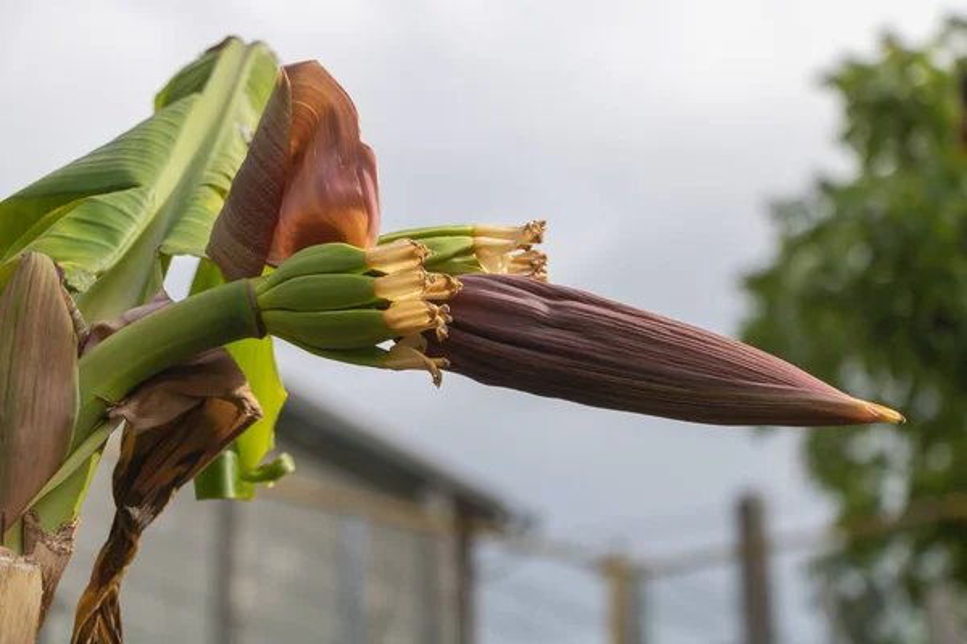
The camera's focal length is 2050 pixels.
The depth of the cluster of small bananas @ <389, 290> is 45.8 inches.
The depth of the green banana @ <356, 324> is 45.7 inches.
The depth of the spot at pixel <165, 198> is 62.7 inches.
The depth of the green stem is 47.0 inches.
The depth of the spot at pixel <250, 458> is 61.1 inches.
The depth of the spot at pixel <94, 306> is 55.8 inches.
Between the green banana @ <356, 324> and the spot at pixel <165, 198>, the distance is 18.8 inches.
